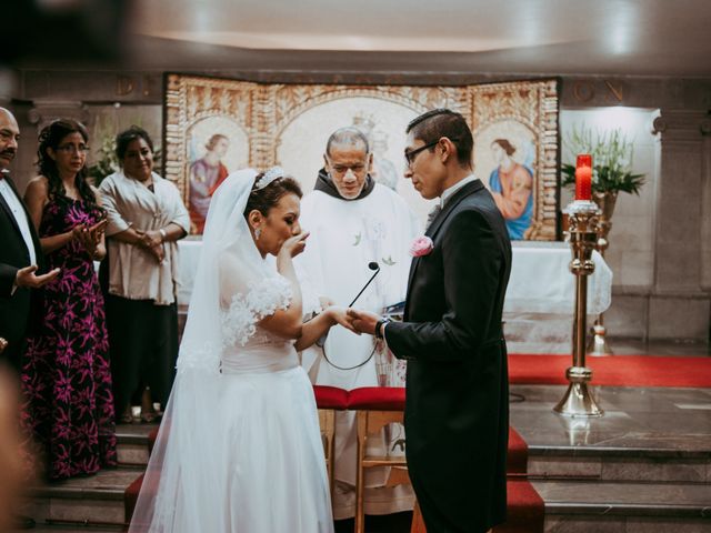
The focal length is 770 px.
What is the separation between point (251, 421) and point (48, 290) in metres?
1.88

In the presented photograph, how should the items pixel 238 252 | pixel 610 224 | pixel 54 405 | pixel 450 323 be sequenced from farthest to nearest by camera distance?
pixel 610 224 → pixel 54 405 → pixel 238 252 → pixel 450 323

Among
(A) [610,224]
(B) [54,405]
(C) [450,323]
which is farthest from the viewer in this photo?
(A) [610,224]

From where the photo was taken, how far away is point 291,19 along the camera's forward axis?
326 inches

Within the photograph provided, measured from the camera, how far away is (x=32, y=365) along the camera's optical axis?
13.4 feet

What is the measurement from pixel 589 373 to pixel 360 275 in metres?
1.99

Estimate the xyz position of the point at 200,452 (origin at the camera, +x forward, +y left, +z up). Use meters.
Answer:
(2.83, 0.57, -0.68)

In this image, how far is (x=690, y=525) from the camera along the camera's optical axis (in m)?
4.22

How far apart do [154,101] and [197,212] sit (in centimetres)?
210

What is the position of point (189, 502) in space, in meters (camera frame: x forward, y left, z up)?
(2.75, 0.59, -0.84)

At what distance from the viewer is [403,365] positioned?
4281 mm

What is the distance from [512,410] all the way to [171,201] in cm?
287

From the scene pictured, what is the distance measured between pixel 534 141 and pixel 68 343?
673cm

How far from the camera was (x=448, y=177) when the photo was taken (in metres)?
2.59

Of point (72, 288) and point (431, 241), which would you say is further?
point (72, 288)

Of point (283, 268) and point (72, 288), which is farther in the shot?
point (72, 288)

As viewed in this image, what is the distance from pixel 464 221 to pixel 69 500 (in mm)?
2965

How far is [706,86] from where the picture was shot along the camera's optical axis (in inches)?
418

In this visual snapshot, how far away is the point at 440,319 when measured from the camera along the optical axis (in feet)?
8.46

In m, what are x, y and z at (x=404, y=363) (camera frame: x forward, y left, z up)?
(4.26, -0.27, -0.54)

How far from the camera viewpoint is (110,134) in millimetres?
10180

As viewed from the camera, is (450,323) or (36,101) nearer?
(450,323)

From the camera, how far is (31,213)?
13.7 feet
